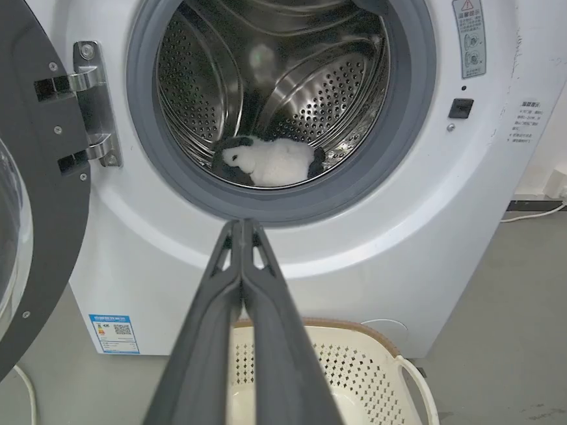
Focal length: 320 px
How far back from the lens is the point at (554,229), in millimetres? Tell me briefly.
Depth: 1081 millimeters.
How far back from the lens is the point at (157,249), in millimetres? Tell me briefly.
Depth: 428 millimeters.
How far back from the lens is the point at (447,316), in millimetres? Tell me briefly.
Depth: 559 millimeters.
How far back from the lens is the point at (488,95), in millimetres? Tell me briefly.
Depth: 376 millimeters.
How far back from the lens is the point at (449,413), in millimetres? Tell me briefly.
Depth: 577 millimeters.
How far back from the lens is the point at (534,354), in millimetres? Tell me briefly.
Depth: 693 millimeters.
Estimate the camera's range to the point at (530,401). I need it in millimetres. Answer in a sentence.
It's about 609 millimeters away.
How much distance lies between the point at (449,413) and the point at (447,316), point to point, in millimetres? Tell me briefly.
Just about 174 millimeters.
